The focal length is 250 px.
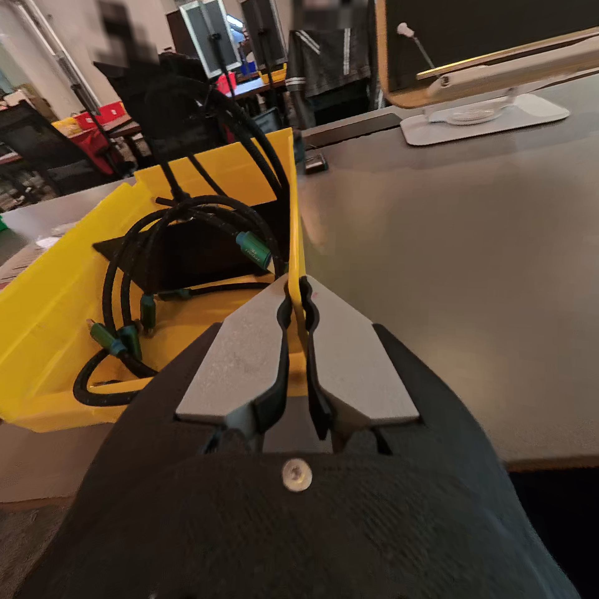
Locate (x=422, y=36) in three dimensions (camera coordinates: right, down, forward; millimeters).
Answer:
(159, -340, 324)

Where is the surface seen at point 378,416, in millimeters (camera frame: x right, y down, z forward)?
(20, 30, 65)

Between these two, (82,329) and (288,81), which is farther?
(288,81)

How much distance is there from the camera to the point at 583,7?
11.39 inches

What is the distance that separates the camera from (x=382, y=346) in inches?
3.36

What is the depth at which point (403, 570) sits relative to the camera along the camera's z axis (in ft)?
0.128

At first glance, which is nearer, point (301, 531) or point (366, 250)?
point (301, 531)

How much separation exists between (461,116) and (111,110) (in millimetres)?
3046

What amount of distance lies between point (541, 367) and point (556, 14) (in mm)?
428

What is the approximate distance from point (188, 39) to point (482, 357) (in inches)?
126.74

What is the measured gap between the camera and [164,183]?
33.1cm

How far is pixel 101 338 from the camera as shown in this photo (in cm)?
19.0

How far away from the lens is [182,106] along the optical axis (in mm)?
1646

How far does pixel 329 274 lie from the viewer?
26.3 cm

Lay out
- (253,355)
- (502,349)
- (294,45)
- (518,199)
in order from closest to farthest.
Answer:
(253,355) → (502,349) → (518,199) → (294,45)

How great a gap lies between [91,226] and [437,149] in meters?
0.482

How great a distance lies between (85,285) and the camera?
0.219 meters
